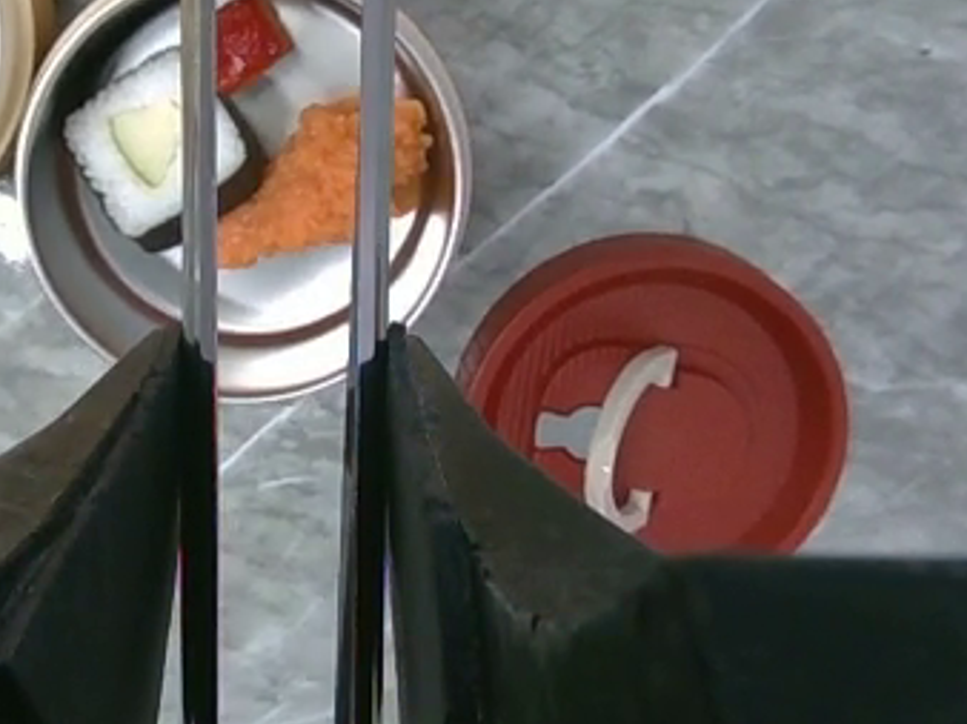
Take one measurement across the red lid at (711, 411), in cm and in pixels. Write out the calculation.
True size ≈ 11.4 cm
Edges: (513, 284), (836, 491)
Apparent size = √((836 − 513)² + (491 − 284)²) = 384 px
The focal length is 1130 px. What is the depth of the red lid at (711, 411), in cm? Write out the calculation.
Distance from the camera = focal length × true size / apparent size = 1130 × 11.4 / 384 = 33.5 cm
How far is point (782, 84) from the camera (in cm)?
32.8
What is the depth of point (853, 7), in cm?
32.4
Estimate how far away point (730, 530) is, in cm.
34.1
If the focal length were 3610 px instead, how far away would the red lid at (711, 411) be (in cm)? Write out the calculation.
Distance from the camera = focal length × true size / apparent size = 3610 × 11.4 / 384 = 107.2 cm
